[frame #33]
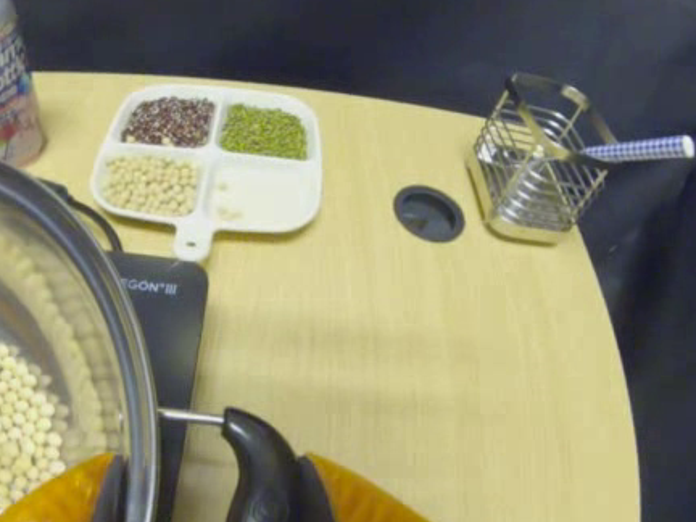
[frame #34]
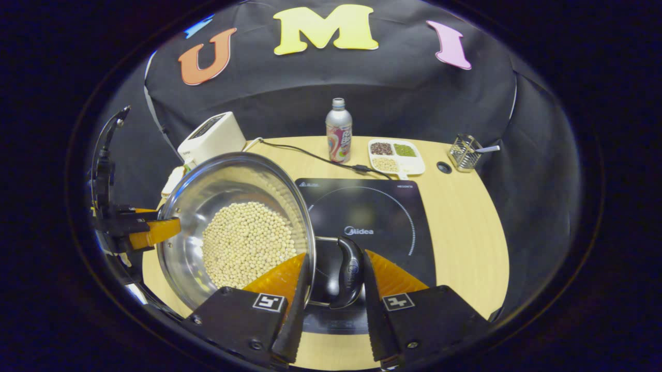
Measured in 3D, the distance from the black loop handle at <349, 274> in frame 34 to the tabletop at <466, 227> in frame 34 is 35.8 centimeters.
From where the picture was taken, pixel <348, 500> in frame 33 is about 11.7 centimeters away.
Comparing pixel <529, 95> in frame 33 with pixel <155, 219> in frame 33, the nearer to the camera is pixel <155, 219> in frame 33.
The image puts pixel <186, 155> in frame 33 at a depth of 34.8 centimeters.
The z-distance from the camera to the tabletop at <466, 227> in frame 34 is 29.7 centimeters.
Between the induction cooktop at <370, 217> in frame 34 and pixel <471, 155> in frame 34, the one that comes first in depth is the induction cooktop at <370, 217> in frame 34.
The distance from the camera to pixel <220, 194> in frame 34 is 22.5 centimeters.
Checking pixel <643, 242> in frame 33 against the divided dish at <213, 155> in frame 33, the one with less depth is the divided dish at <213, 155> in frame 33.
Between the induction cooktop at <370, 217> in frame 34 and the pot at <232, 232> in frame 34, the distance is 22.9 centimeters.
